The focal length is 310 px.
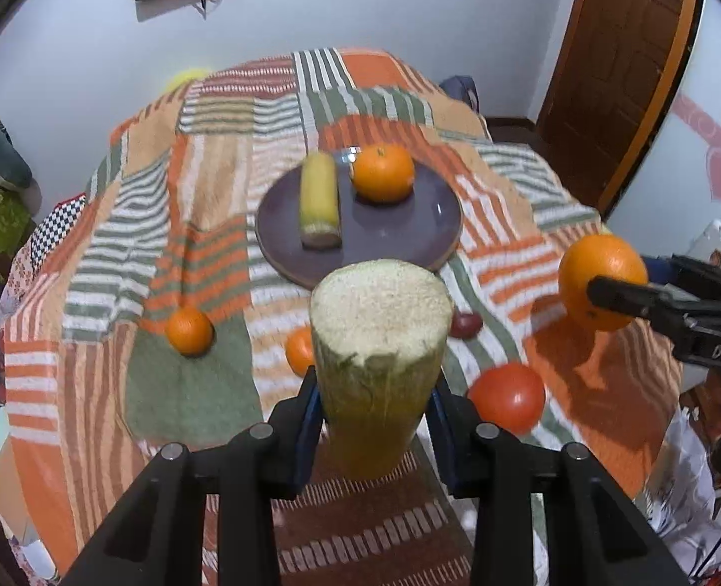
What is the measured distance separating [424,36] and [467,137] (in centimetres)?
113.1

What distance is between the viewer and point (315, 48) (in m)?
0.976

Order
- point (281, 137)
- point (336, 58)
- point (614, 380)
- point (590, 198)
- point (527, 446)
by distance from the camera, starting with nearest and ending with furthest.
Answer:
point (527, 446)
point (614, 380)
point (281, 137)
point (336, 58)
point (590, 198)

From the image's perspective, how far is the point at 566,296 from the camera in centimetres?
16.2

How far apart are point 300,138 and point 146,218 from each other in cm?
23.7

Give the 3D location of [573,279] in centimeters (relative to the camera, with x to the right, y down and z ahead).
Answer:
(12.7, -0.8, 15.2)

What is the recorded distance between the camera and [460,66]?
49.80 inches

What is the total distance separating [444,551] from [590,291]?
168mm

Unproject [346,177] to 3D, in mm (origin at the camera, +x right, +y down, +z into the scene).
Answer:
(-16, -122, 309)

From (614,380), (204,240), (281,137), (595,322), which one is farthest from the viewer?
(281,137)

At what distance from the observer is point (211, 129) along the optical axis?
1.205 feet

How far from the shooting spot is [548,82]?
4.618 ft

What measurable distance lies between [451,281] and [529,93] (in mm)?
2183

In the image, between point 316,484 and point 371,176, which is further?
point 371,176

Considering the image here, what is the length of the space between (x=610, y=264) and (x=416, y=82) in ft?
1.848

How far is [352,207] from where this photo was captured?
0.960 feet

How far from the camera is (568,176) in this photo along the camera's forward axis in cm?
148.5

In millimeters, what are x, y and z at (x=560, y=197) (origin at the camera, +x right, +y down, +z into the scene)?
(275, -133, 345)

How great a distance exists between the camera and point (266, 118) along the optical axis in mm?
412

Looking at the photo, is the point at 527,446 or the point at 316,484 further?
the point at 316,484

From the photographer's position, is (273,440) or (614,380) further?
(614,380)

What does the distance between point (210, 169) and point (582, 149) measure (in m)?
2.085

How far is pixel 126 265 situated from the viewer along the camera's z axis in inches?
9.56
